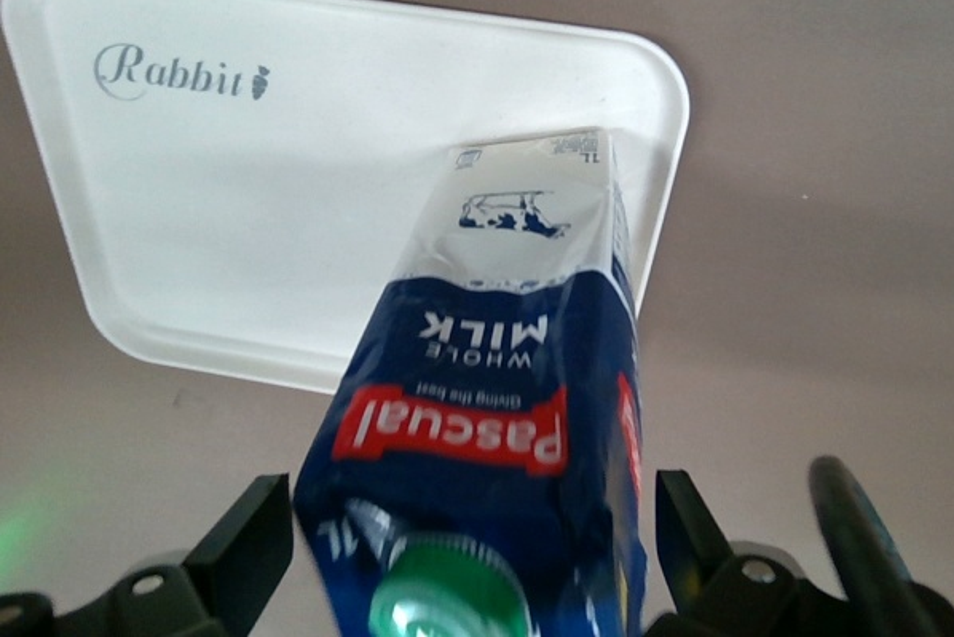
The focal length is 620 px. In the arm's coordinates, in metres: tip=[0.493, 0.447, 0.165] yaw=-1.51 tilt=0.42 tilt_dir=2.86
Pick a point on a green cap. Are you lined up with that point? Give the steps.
Green cap: pixel (437, 593)
Spot straight below the gripper: (537, 214)
Offset right in the image ≈ 0.003 m
Offset up in the image ≈ 0.022 m, after correcting for the viewing angle (in raw pixels, the point is below the landing spot)
Image right, in the arm's axes = (cos(yaw), sin(yaw)) = (cos(-1.51), sin(-1.51)) = (0.061, -0.998)
Image up, in the arm's axes = (-sin(yaw), cos(yaw)) = (0.998, 0.061)
Move = offset right × image right + offset up × image up = 0.003 × (0.061, -0.998) + 0.022 × (0.998, 0.061) = (0.022, -0.002) m
Target = tip + move = (0.493, 0.447) + (0.022, -0.002) = (0.515, 0.445) m
Length of the move = √(0.022² + (-0.002)²) = 0.022 m
Lined up (within 0.02 m)? 0.022 ≥ 0.02, so no
